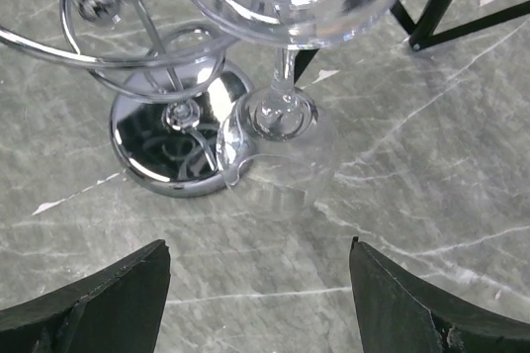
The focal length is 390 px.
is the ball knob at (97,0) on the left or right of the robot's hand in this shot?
left

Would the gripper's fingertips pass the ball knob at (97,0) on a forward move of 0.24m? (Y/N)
Y

